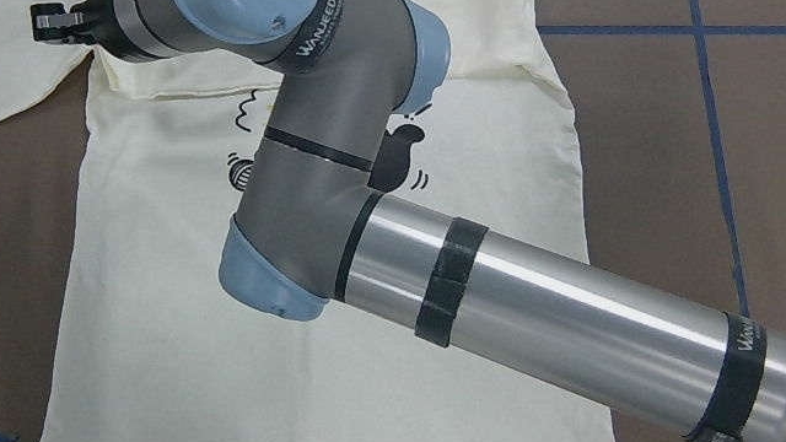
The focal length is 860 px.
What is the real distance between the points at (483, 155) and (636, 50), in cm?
20.4
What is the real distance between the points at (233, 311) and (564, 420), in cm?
31.2
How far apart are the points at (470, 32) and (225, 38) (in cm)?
44.7
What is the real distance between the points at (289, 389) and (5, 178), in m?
0.342
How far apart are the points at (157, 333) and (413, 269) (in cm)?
36.1
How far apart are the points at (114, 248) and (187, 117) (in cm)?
14.6
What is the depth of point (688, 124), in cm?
86.3
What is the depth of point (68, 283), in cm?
79.9
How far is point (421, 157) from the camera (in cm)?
84.5
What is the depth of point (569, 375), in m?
0.496
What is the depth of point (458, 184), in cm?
83.9
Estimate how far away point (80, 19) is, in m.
0.637
